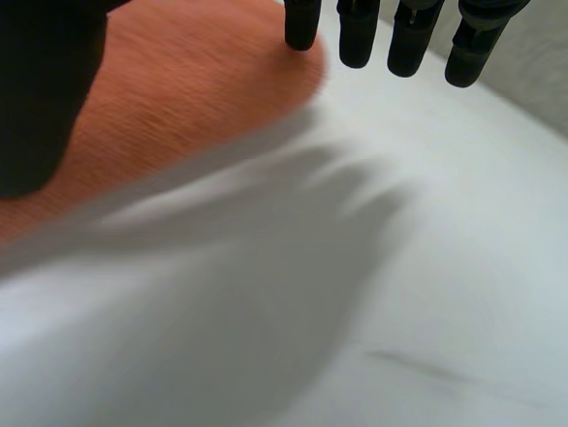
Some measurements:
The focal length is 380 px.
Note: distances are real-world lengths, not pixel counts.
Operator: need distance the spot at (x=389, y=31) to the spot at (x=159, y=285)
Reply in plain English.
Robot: The distance from the spot at (x=389, y=31) to the spot at (x=159, y=285) is 0.558 m.
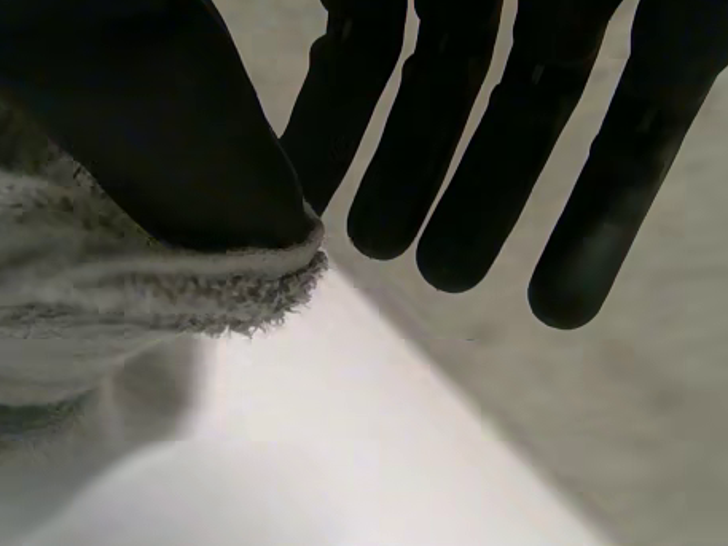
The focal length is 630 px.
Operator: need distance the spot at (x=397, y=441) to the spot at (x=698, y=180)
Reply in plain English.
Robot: The distance from the spot at (x=397, y=441) to the spot at (x=698, y=180) is 0.402 m.
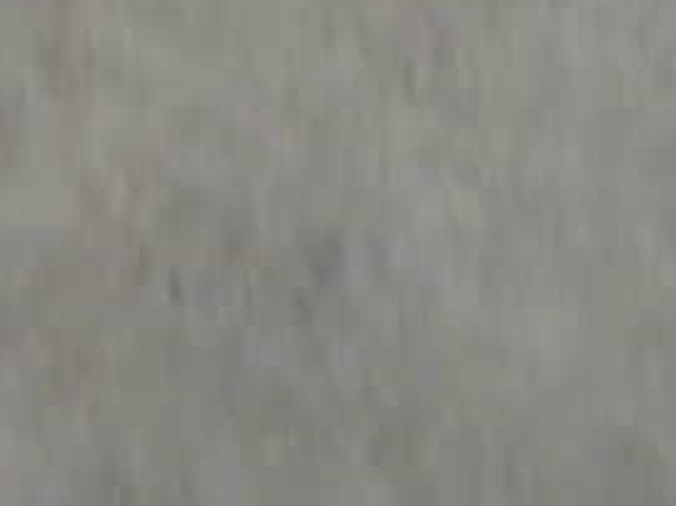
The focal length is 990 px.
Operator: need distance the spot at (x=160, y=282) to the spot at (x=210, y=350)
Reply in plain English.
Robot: The distance from the spot at (x=160, y=282) to the spot at (x=210, y=350) is 0.050 m.
